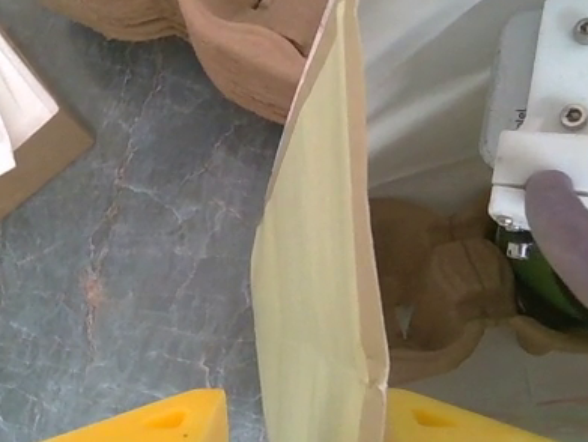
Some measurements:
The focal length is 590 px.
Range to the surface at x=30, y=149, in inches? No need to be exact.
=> 11 inches.
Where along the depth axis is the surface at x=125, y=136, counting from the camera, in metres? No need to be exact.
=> 0.34 metres.
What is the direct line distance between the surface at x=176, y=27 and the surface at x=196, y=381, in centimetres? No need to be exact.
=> 19 centimetres.
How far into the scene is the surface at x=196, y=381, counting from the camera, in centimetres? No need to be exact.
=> 32 centimetres.
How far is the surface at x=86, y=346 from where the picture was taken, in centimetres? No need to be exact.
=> 32 centimetres.
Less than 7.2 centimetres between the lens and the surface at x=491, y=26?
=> No.
